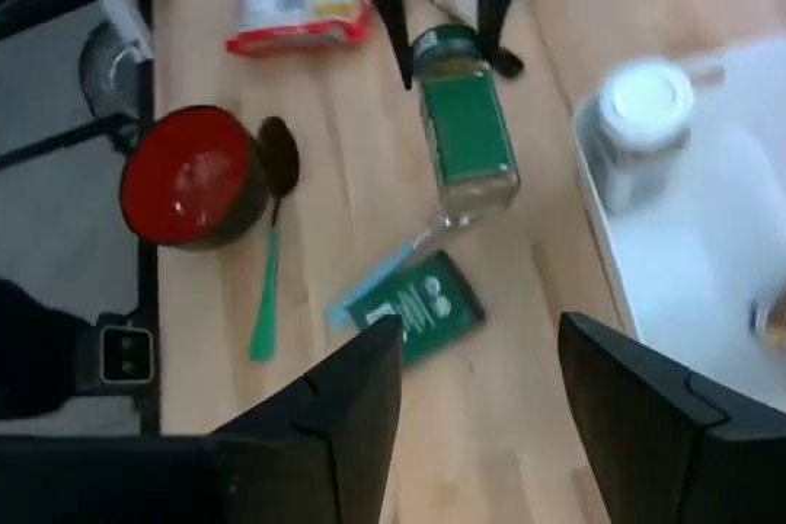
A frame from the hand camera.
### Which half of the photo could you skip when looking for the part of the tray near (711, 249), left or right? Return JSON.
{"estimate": "left"}

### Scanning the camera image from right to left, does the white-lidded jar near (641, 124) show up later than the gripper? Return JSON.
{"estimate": "no"}

